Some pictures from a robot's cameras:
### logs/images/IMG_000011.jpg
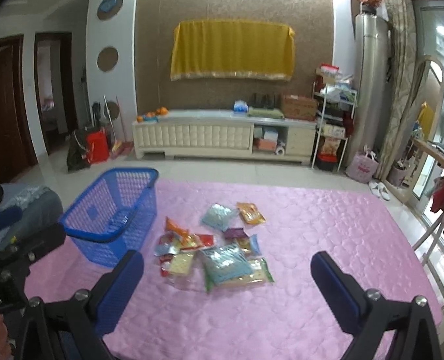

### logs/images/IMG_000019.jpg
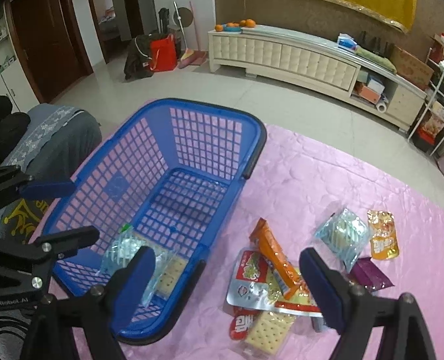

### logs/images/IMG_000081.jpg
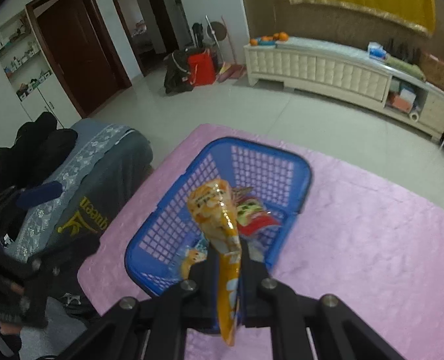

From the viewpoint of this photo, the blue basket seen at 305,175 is 0.262 m away.
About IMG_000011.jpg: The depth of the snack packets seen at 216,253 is 0.366 m.
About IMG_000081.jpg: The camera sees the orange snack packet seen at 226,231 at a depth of 0.102 m.
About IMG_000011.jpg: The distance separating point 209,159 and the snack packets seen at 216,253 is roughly 1.545 m.
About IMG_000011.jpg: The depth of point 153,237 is 0.463 m.
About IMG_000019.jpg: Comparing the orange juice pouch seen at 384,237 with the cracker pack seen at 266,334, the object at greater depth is the orange juice pouch.
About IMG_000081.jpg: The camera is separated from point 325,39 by 1.195 m.
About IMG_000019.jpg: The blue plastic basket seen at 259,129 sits 0.214 m from the camera.
